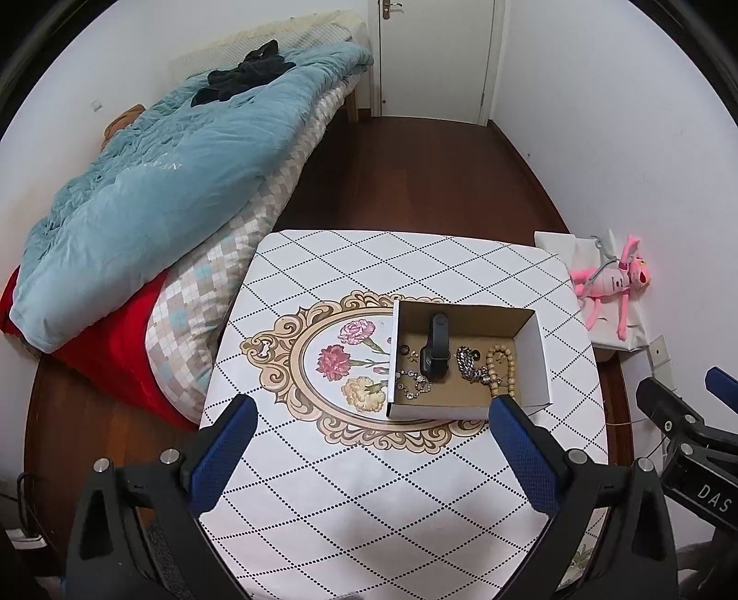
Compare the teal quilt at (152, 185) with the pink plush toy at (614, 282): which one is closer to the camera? the teal quilt
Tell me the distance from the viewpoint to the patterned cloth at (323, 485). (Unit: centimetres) about 26.9 cm
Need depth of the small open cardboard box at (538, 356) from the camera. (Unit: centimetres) about 28.3 cm
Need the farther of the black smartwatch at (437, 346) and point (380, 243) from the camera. point (380, 243)
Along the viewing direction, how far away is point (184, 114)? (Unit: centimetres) about 81.7 cm
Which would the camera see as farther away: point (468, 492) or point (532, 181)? point (532, 181)
